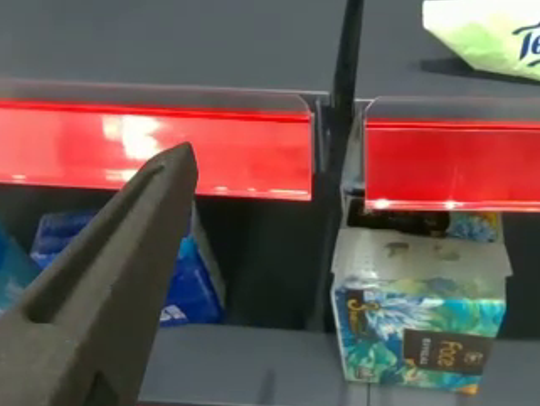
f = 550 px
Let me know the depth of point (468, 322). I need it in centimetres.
about 42.3 cm

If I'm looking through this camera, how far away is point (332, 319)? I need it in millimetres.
about 625 mm

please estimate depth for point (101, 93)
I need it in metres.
about 0.257 m

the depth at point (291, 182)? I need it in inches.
about 9.6 in

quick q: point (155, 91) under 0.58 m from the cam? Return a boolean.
true

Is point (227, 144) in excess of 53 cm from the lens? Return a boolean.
false

